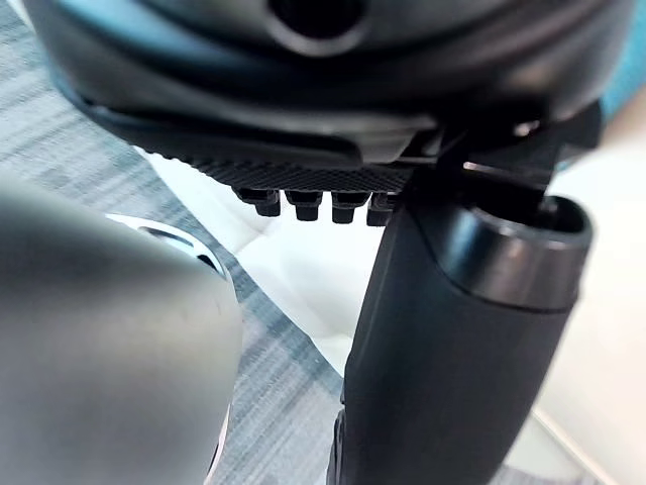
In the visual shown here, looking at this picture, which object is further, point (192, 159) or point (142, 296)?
point (142, 296)

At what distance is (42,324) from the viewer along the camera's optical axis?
71 mm

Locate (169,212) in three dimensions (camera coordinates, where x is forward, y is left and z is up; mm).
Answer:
(584, 325, 88)

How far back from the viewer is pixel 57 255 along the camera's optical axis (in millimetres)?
79

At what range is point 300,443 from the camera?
24.54 inches

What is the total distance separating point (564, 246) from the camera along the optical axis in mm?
41

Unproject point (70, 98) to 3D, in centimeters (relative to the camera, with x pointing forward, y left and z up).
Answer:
(5.0, 4.5, 2.7)

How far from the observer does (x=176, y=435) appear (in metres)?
0.096

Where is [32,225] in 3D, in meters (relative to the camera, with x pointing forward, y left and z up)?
(0.078, 0.080, 0.008)

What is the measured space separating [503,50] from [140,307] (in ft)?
0.344

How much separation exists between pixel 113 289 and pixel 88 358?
0.019 metres

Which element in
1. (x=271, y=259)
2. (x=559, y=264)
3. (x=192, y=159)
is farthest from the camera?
(x=271, y=259)

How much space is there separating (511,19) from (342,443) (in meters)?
0.086

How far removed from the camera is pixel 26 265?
0.240ft

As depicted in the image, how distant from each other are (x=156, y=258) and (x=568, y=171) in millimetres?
436

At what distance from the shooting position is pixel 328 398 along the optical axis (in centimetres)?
65.9

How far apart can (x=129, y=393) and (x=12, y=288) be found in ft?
0.128

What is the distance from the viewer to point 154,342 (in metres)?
0.093

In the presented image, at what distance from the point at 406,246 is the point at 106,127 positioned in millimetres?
56

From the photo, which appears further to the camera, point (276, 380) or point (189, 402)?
point (276, 380)

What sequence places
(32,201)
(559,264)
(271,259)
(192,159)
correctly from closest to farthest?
(559,264)
(192,159)
(32,201)
(271,259)

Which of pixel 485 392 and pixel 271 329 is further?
pixel 271 329

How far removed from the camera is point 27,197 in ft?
0.268
